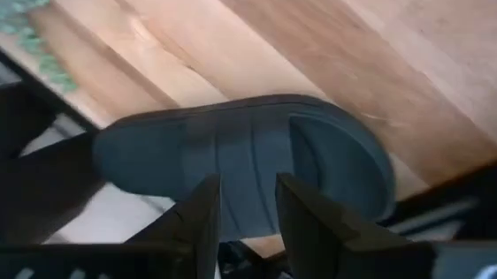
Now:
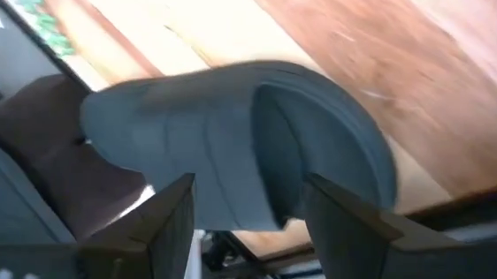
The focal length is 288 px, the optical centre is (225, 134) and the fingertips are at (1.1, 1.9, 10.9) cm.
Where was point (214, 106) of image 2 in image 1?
[257, 136]
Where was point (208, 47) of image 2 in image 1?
[224, 80]
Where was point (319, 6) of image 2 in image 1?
[329, 54]
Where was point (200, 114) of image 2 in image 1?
[246, 144]
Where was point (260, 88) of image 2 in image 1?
[290, 119]
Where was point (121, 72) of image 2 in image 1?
[130, 105]
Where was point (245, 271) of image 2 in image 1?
[255, 273]
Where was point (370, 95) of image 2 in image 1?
[370, 117]
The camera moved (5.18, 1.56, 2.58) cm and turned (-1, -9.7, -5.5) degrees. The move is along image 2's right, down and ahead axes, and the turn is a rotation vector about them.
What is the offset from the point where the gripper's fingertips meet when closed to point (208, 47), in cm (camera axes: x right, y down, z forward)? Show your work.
Match in image 1: (224, 80)
Lens distortion: small
Corrected for the turn = (224, 80) rotated by (1, 9.7, 5.5) degrees = (279, 76)
Disparity in x = 279 - 208 = 71 px
Pixels from centre = 279 - 225 = 54 px
Depth = (focal length × move right - pixels from centre × move ahead) / disparity = (288 × 5.18 - 54 × 2.58) / 71 = (1491.84 - 139.32) / 71 = 1352.52 / 71 = 19.0 cm
Right of the camera = (x - centre x) × depth / focal length = (208 - 225) × 19.0 / 288 = -1.1 cm
Down from the camera = (y - centre y) × depth / focal length = (47 - 134) × 19.0 / 288 = -5.7 cm
Offset = (right, down, depth) - fingertips = (-1.1, -5.7, 19.0) - (1.1, 1.9, 10.9) = (-2.2, -7.6, 8.1) cm
If I closed now, would that point be between the fingertips? no
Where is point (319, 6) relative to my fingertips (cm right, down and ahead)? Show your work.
Match in image 1: (329, 54)
Lens distortion: small
Corrected for the turn = (329, 54) rotated by (1, 9.7, 5.5) degrees = (397, 55)
Disparity in x = 397 - 319 = 78 px
Pixels from centre = 397 - 225 = 172 px
Depth = (focal length × move right - pixels from centre × move ahead) / disparity = (288 × 5.18 - 172 × 2.58) / 78 = (1491.84 - 443.76) / 78 = 1048.08 / 78 = 13.4 cm
Right of the camera = (x - centre x) × depth / focal length = (319 - 225) × 13.4 / 288 = 4.4 cm
Down from the camera = (y - centre y) × depth / focal length = (6 - 134) × 13.4 / 288 = -6.0 cm
Offset = (right, down, depth) - fingertips = (4.4, -6.0, 13.4) - (1.1, 1.9, 10.9) = (3.3, -7.9, 2.5) cm
If I closed now, would that point be between the fingertips? no
